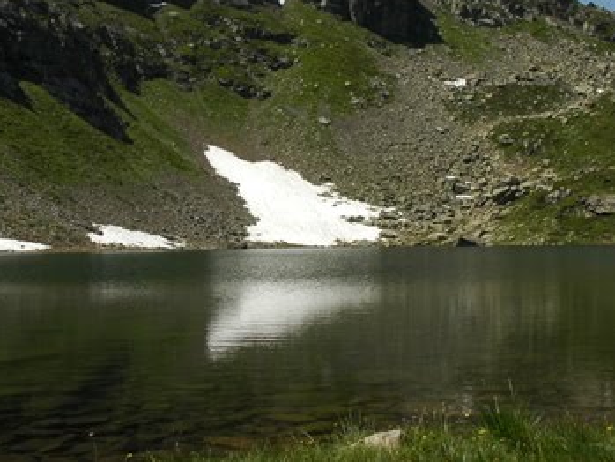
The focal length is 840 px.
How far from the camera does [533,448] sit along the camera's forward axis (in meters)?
14.3

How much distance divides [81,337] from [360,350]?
12.3 m

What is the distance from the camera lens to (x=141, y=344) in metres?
34.6

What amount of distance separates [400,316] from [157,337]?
14259mm

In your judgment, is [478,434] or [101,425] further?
[101,425]

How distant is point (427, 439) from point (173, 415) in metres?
9.32

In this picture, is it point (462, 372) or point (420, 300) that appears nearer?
point (462, 372)

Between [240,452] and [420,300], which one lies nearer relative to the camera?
[240,452]

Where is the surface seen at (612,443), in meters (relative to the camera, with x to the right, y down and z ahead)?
(5.21, 3.64, 15.00)

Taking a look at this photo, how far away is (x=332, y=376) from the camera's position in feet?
93.4

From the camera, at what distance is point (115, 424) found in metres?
21.5

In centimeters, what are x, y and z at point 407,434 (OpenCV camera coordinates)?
(189, 386, 1630)

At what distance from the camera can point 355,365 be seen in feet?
100

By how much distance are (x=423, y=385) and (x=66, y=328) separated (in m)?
19.4

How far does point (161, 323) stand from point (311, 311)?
964cm

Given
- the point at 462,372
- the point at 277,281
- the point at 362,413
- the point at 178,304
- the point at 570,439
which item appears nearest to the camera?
the point at 570,439

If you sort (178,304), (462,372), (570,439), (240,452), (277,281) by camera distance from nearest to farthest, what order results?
1. (570,439)
2. (240,452)
3. (462,372)
4. (178,304)
5. (277,281)

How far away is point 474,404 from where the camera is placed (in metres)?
24.2

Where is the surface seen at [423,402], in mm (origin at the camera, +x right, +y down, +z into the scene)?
(3293, 4902, 24487)

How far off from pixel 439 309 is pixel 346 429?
30.3m

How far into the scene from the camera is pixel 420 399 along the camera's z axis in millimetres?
25018

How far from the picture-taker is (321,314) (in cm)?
4585

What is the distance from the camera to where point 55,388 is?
83.9 feet
